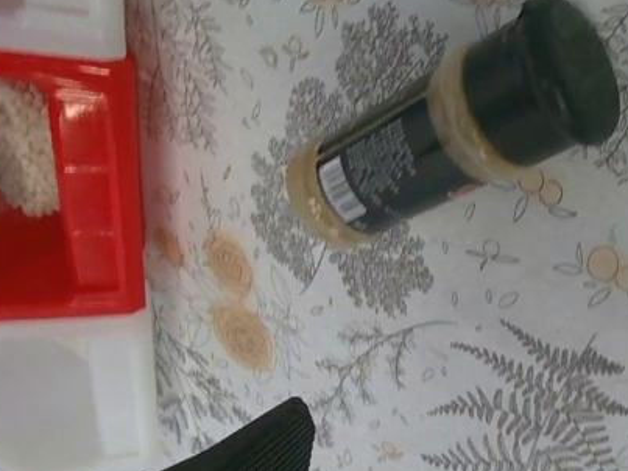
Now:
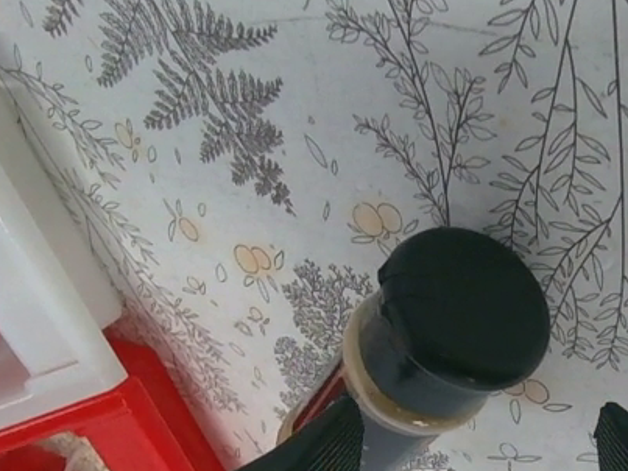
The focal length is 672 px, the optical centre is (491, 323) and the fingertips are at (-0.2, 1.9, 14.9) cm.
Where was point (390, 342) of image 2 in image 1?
[503, 66]
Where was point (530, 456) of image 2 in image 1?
[509, 257]
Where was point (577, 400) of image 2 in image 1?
[585, 209]
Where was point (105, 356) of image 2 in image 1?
[115, 23]
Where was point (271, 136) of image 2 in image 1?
out of view
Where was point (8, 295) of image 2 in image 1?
out of view
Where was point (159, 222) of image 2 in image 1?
out of view
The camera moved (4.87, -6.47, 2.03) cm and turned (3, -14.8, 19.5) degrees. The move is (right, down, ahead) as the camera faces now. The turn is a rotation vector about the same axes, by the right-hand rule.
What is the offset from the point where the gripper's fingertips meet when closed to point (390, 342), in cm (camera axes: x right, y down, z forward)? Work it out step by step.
Match in image 1: (503, 66)
Lens distortion: small
Corrected for the turn = (503, 66) rotated by (-3, 14.8, -19.5) degrees = (593, 81)
Disparity in y = 81 - 342 = -261 px
Pixels from centre = 81 - 323 = -242 px
Depth = (focal length × move down - pixels from centre × move ahead) / disparity = (672 × (-6.47) - (-242) × 2.03) / (-261) = (-4347.84 - (-491.26)) / (-261) = -3856.58 / (-261) = 14.8 cm
Right of the camera = (x - centre x) × depth / focal length = (390 - 491) × 14.8 / 672 = -2.2 cm
Down from the camera = (y - centre y) × depth / focal length = (342 - 323) × 14.8 / 672 = 0.4 cm
From the fingertips = (right, down, depth) - fingertips = (-2.2, 0.4, 14.8) - (-0.2, 1.9, 14.9) = (-2.0, -1.5, -0.1) cm
If I closed now, would that point be between the fingertips? maybe
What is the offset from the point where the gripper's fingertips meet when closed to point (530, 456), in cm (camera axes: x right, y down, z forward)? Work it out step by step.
Match in image 1: (509, 257)
Lens distortion: small
Corrected for the turn = (509, 257) rotated by (-3, 14.8, -19.5) degrees = (666, 258)
Disparity in y = 258 - 456 = -198 px
Pixels from centre = 258 - 323 = -65 px
Depth = (focal length × move down - pixels from centre × move ahead) / disparity = (672 × (-6.47) - (-65) × 2.03) / (-198) = (-4347.84 - (-131.95)) / (-198) = -4215.89 / (-198) = 21.3 cm
Right of the camera = (x - centre x) × depth / focal length = (530 - 491) × 21.3 / 672 = 1.2 cm
Down from the camera = (y - centre y) × depth / focal length = (456 - 323) × 21.3 / 672 = 4.2 cm
From the fingertips = (right, down, depth) - fingertips = (1.2, 4.2, 21.3) - (-0.2, 1.9, 14.9) = (1.4, 2.3, 6.4) cm
If I closed now, would that point be between the fingertips? no
